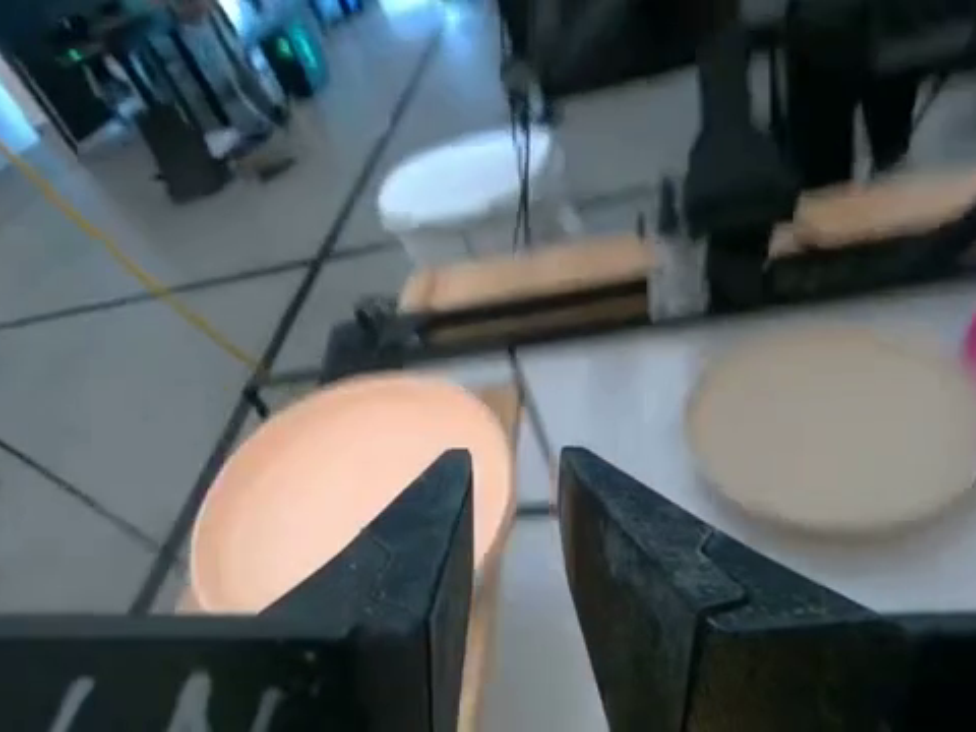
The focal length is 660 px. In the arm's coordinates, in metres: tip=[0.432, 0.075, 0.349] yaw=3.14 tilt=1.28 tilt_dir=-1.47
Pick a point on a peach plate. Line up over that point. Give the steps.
Peach plate: at (332, 499)
Going straight down, the gripper lands: below the image
Offset right in the image: about -0.147 m
Offset up in the image: about 0.186 m
Image right, in the arm's axes = (cos(yaw), sin(yaw)) = (cos(3.14), sin(3.14)) = (-1.000, 0.002)
Image up, in the arm's axes = (-sin(yaw), cos(yaw)) = (-0.002, -1.000)
Move = offset right * image right + offset up * image up = -0.147 * (-1.000, 0.002) + 0.186 * (-0.002, -1.000) = (0.147, -0.186) m
New position = tip + move = (0.432, 0.075) + (0.147, -0.186) = (0.579, -0.111) m
Length of the move = sqrt(0.147^2 + (-0.186)^2) = 0.237 m
Already lined up (within 0.02 m)? 0.237 >= 0.02, so no
